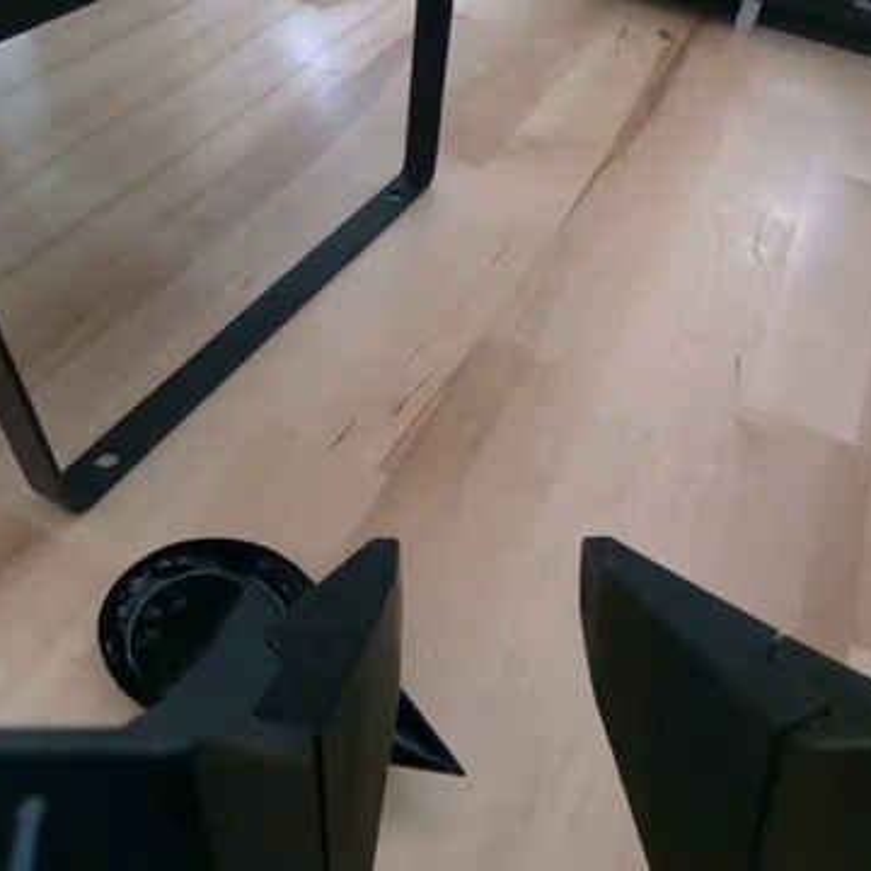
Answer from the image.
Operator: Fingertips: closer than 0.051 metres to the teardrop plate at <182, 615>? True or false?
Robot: false
